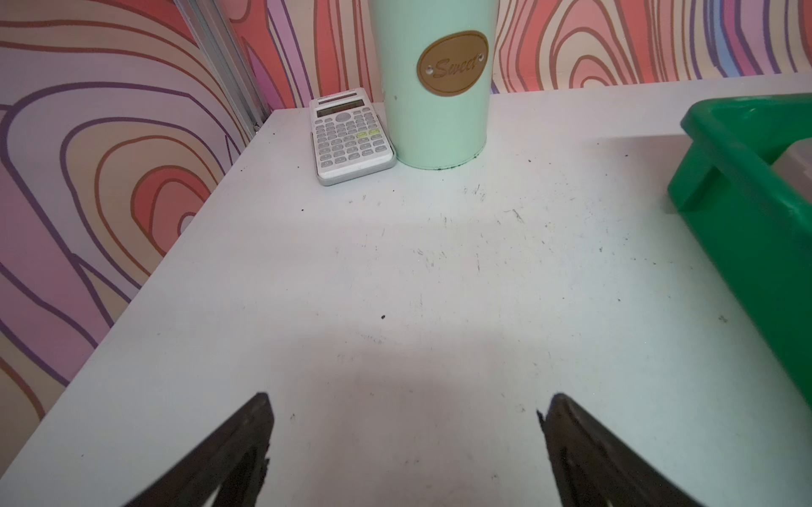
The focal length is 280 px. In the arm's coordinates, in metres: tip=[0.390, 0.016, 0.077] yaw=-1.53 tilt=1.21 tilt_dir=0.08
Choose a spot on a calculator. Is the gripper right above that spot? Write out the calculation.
Calculator: at (353, 150)
Where the gripper would land: (421, 449)
Error right in the picture ~ -0.058 m
Error up in the picture ~ 0.241 m
Picture right, in the arm's axes = (cos(yaw), sin(yaw)) = (cos(-1.53), sin(-1.53)) = (0.041, -0.999)
Picture up, in the arm's axes = (-sin(yaw), cos(yaw)) = (0.999, 0.041)
Move = error right * picture right + error up * picture up = -0.058 * (0.041, -0.999) + 0.241 * (0.999, 0.041) = (0.238, 0.068) m
Goal = tip + move = (0.390, 0.016) + (0.238, 0.068) = (0.628, 0.084) m
Distance to move = sqrt(0.238**2 + 0.068**2) = 0.248 m
Lined up (within 0.02 m)? 0.248 >= 0.02, so no
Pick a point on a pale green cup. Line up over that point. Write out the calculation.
Pale green cup: at (435, 124)
Where the gripper would land: (421, 449)
Error right in the picture ~ 0.025 m
Error up in the picture ~ 0.215 m
Picture right, in the arm's axes = (cos(yaw), sin(yaw)) = (cos(-1.53), sin(-1.53)) = (0.041, -0.999)
Picture up, in the arm's axes = (-sin(yaw), cos(yaw)) = (0.999, 0.041)
Move = error right * picture right + error up * picture up = 0.025 * (0.041, -0.999) + 0.215 * (0.999, 0.041) = (0.216, -0.016) m
Goal = tip + move = (0.390, 0.016) + (0.216, -0.016) = (0.606, 0.000) m
Distance to move = sqrt(0.216**2 + (-0.016)**2) = 0.217 m
Lined up already (within 0.02 m)? 0.217 >= 0.02, so no
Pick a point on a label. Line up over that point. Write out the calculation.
Label: at (452, 60)
Where the gripper would land: (421, 449)
Error right in the picture ~ 0.039 m
Error up in the picture ~ 0.215 m
Picture right, in the arm's axes = (cos(yaw), sin(yaw)) = (cos(-1.53), sin(-1.53)) = (0.041, -0.999)
Picture up, in the arm's axes = (-sin(yaw), cos(yaw)) = (0.999, 0.041)
Move = error right * picture right + error up * picture up = 0.039 * (0.041, -0.999) + 0.215 * (0.999, 0.041) = (0.216, -0.030) m
Goal = tip + move = (0.390, 0.016) + (0.216, -0.030) = (0.606, -0.014) m
Distance to move = sqrt(0.216**2 + (-0.030)**2) = 0.218 m
Lined up already (within 0.02 m)? 0.218 >= 0.02, so no
